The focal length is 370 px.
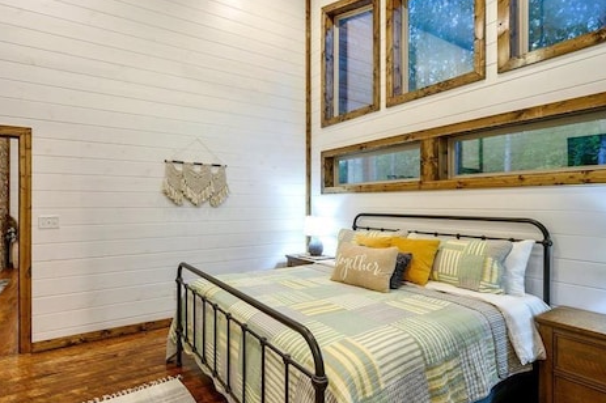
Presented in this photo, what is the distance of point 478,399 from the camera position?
6.81ft

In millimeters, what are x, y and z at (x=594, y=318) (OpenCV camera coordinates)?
(1851, 747, 2446)

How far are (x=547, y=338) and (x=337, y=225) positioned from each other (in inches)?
105

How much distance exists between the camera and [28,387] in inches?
103

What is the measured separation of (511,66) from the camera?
3.17 meters

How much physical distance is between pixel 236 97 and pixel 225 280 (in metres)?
2.50

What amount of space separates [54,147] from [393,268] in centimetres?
325

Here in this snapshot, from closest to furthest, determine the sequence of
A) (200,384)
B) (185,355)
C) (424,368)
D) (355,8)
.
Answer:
(424,368), (200,384), (185,355), (355,8)

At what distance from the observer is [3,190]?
6909 mm

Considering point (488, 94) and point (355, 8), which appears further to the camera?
point (355, 8)

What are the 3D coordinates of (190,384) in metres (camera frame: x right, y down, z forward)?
(-0.86, 1.39, 2.72)

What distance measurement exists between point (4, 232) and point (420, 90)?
26.3 feet

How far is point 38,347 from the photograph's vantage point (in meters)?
3.23

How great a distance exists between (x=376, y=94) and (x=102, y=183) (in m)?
3.14

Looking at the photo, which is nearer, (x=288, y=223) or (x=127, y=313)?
(x=127, y=313)

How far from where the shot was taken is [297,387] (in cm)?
164

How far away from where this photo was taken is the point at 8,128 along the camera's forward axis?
311 centimetres

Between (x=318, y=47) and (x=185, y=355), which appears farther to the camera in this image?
(x=318, y=47)

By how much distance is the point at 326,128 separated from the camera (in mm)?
4975

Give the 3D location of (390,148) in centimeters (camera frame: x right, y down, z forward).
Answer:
(99, -61, 426)

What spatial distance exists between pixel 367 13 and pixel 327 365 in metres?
4.41

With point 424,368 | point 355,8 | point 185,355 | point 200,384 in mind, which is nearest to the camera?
point 424,368

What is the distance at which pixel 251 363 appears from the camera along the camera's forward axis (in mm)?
2047
